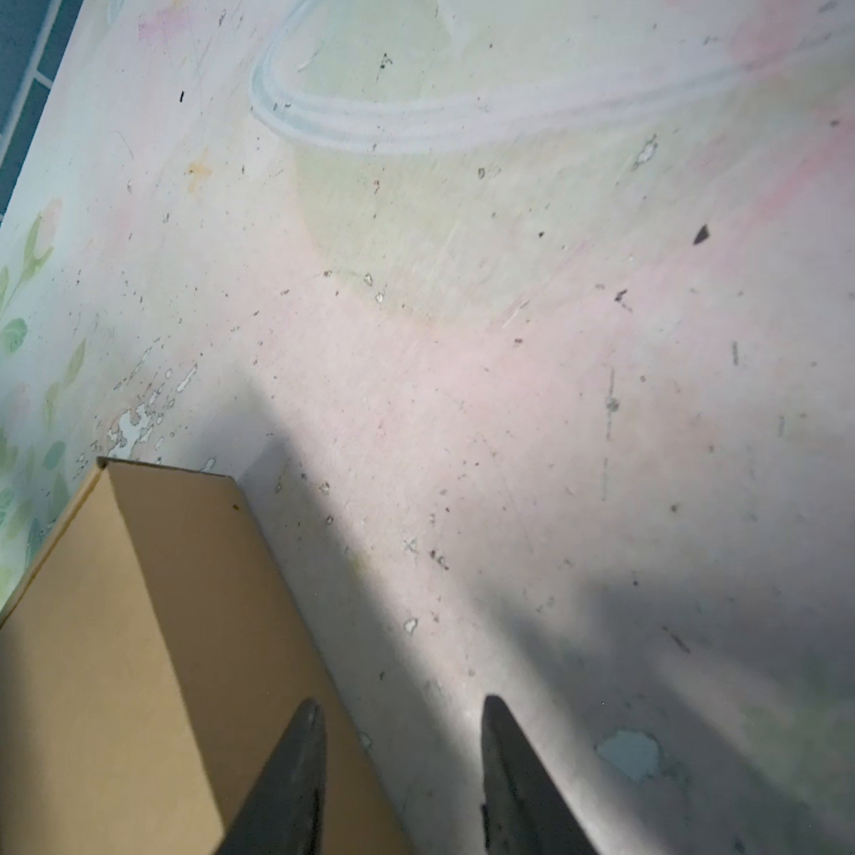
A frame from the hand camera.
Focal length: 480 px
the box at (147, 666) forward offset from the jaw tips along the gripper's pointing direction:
1.1 in.
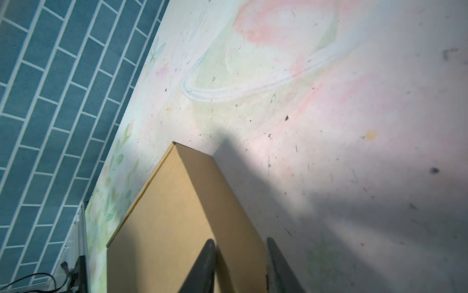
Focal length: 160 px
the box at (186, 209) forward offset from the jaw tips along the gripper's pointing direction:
1.2 in.
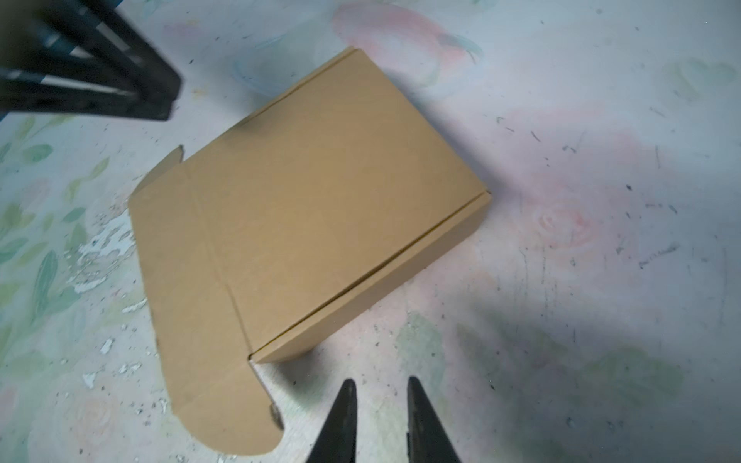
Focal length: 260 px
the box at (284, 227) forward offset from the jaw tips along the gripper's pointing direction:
3.3 in.
